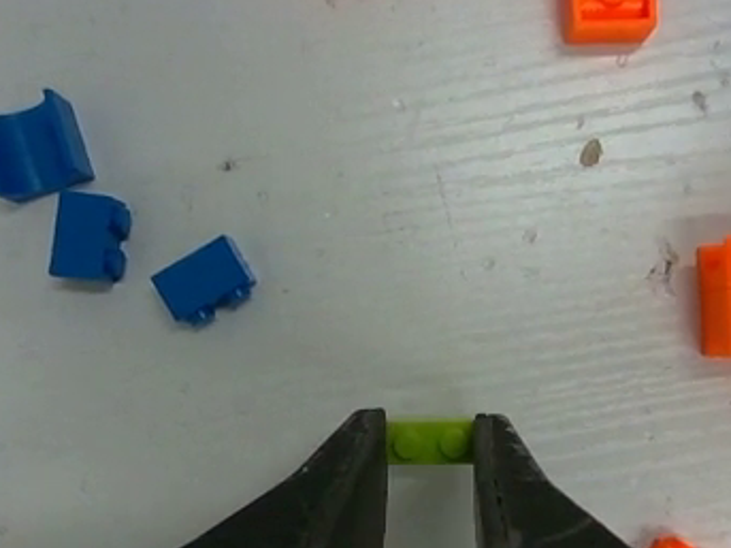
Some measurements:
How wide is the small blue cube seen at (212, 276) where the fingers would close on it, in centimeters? 1.1 cm
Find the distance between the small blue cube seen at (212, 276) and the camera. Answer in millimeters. 153 mm
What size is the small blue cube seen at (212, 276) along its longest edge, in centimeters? 1.6 cm
